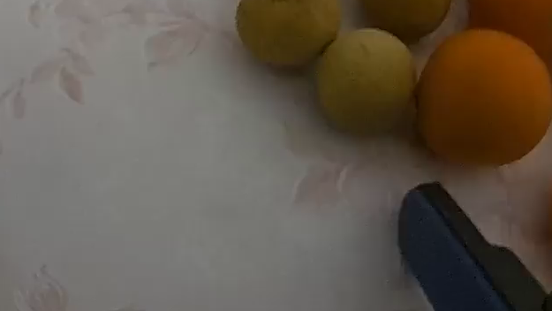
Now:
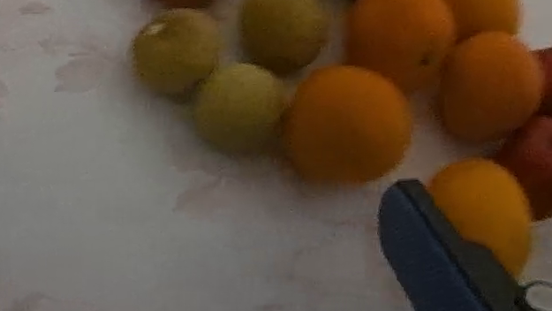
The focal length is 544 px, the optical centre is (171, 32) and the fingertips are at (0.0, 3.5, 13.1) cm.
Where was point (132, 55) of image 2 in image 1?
[236, 22]
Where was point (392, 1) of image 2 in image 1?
out of view
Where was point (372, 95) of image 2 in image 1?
[513, 62]
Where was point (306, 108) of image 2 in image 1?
[441, 78]
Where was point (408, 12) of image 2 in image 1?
out of view
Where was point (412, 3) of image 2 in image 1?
out of view
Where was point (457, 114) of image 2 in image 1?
out of view
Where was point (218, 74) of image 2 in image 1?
[341, 42]
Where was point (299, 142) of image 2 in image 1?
[435, 118]
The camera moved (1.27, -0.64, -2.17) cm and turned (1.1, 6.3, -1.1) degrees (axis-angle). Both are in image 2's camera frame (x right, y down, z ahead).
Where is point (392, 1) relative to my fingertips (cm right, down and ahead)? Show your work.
Match in image 1: out of view, so can't triangulate
Depth by eye ≈ 14.7 cm
Right of the camera ≈ 6.3 cm
Down from the camera ≈ -0.9 cm
From the fingertips = (right, down, depth) - fingertips = (6.3, -0.9, 14.7) - (0.0, 3.5, 13.1) = (6.3, -4.4, 1.6) cm
Would closing now pinch that exact spot? no
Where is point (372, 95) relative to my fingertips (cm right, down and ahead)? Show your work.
Match in image 1: (513, 62)
Lens distortion: too large to triangulate
Depth by eye ≈ 13.1 cm
Right of the camera ≈ 5.1 cm
Down from the camera ≈ 1.6 cm
From the fingertips = (right, down, depth) - fingertips = (5.1, 1.6, 13.1) - (0.0, 3.5, 13.1) = (5.1, -1.9, 0.0) cm
Would closing now pinch that exact spot? no
